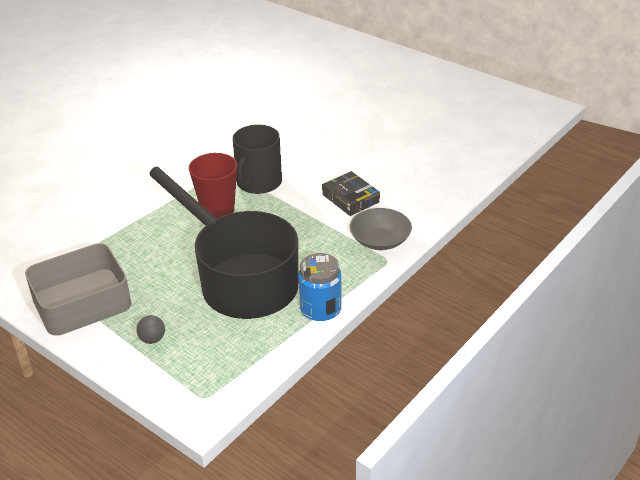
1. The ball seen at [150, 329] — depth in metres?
approximately 1.45 metres
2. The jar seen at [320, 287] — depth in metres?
approximately 1.46 metres
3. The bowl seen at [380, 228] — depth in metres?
approximately 1.69 metres
